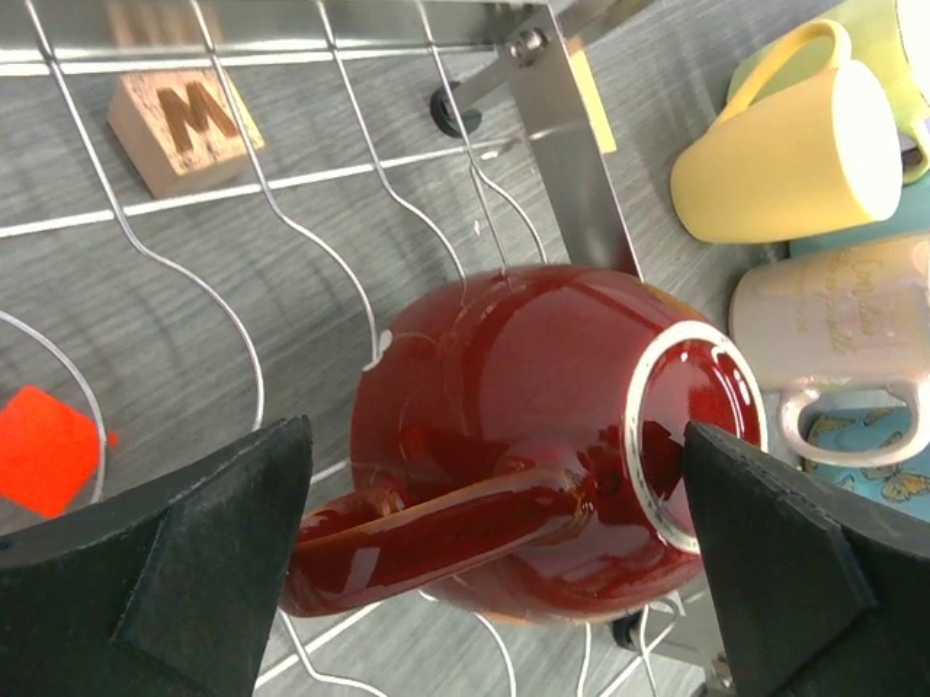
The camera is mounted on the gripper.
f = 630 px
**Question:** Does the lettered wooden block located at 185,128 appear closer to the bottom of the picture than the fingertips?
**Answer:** No

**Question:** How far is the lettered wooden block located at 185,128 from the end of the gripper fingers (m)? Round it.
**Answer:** 0.13 metres

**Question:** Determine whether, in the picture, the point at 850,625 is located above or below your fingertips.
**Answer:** Below

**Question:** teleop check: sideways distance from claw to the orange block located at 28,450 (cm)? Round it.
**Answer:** Left by 12 centimetres

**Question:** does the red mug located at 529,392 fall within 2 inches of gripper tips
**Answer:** Yes

